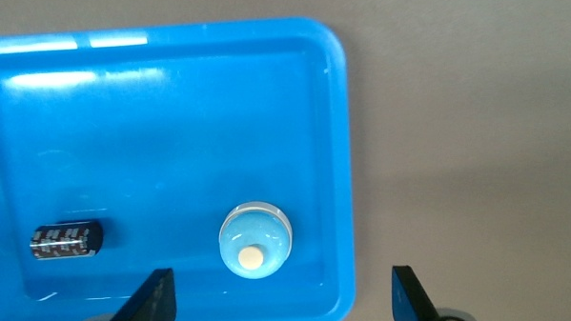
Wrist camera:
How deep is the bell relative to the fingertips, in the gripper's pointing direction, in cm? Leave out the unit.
13.3
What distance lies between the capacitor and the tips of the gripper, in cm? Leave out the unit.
24.0
